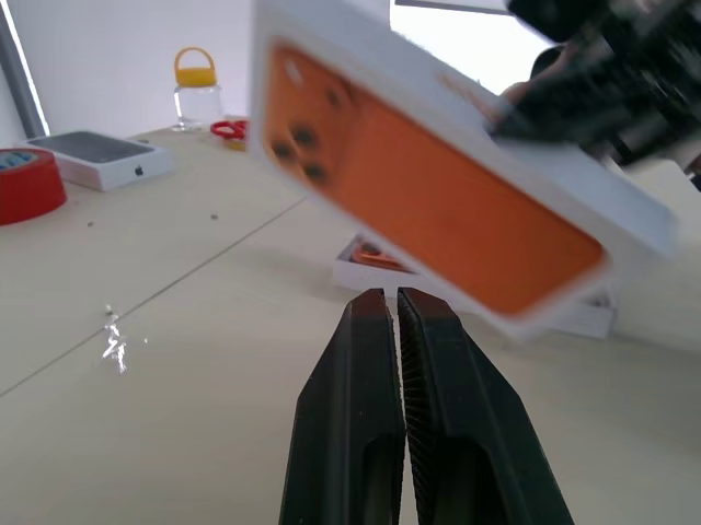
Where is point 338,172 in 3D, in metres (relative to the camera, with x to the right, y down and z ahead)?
(-0.005, -0.039, 0.185)

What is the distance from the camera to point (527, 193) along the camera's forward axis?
0.157m

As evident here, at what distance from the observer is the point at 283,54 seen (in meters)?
0.165

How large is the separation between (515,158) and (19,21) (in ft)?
3.065

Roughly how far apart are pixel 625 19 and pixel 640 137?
4.7cm

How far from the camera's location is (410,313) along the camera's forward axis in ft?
0.267

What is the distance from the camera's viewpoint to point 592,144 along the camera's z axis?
0.177 meters

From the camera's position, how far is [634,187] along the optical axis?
180 millimetres

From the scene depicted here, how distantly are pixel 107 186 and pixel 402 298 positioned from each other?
480 millimetres

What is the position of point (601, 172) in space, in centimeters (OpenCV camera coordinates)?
(10.0, -3.7, 17.1)

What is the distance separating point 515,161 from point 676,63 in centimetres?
7.7

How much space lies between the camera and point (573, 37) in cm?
19.8

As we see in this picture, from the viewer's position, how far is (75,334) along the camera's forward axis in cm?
25.6

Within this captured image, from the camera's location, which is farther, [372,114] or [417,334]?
[372,114]

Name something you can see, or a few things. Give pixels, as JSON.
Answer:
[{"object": "lid", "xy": [438, 207]}]

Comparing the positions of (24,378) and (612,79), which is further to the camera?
(24,378)

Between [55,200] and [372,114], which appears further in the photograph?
[55,200]

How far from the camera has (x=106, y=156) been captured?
1.609ft
